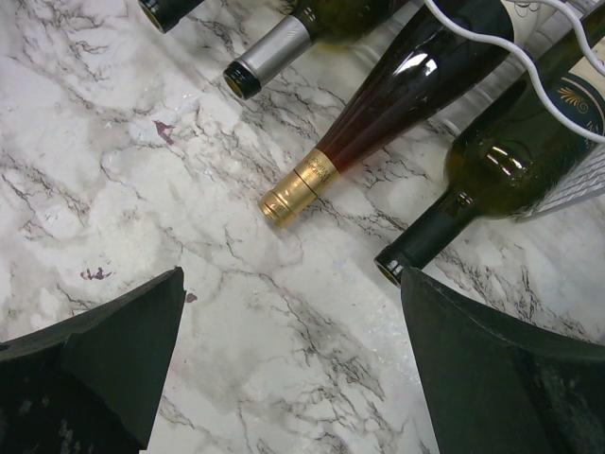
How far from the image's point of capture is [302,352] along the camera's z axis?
0.290 meters

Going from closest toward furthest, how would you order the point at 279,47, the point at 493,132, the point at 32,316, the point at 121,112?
the point at 493,132 < the point at 279,47 < the point at 32,316 < the point at 121,112

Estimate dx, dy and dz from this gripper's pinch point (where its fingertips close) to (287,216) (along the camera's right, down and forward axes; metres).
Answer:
(-0.007, -0.030, 0.130)

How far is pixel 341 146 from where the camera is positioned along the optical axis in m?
0.276

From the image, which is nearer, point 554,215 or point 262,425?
point 262,425

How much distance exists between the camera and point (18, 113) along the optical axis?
0.330 m

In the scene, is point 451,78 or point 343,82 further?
point 343,82

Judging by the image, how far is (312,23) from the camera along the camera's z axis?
27.8 cm

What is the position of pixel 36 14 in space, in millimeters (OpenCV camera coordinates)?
(-255, -203, 347)

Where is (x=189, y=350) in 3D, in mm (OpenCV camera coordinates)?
(-92, 95, 292)

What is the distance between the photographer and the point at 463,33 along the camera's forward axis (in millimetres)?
221

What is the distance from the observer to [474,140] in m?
0.260

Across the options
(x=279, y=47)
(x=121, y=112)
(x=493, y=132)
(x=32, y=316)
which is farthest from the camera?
(x=121, y=112)

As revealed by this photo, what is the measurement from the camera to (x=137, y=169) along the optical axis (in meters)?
0.319

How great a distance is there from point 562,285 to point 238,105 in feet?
1.019

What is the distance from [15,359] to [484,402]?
93mm

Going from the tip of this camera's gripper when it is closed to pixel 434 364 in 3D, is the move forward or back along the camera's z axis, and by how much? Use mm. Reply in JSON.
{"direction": "back", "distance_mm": 38}

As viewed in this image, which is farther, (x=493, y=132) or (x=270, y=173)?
(x=270, y=173)

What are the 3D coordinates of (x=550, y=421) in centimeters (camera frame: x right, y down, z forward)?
(4.1, 3.2, 6.1)

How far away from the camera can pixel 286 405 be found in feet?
0.931

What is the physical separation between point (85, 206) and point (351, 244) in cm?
22.8

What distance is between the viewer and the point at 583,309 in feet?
0.961

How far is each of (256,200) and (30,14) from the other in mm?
285

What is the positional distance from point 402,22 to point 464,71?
0.301 feet

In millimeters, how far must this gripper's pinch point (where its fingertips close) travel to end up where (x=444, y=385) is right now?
69

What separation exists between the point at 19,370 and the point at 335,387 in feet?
0.827

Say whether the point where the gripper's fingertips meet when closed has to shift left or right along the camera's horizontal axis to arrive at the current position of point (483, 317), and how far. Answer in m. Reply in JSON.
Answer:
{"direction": "right", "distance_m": 0.050}
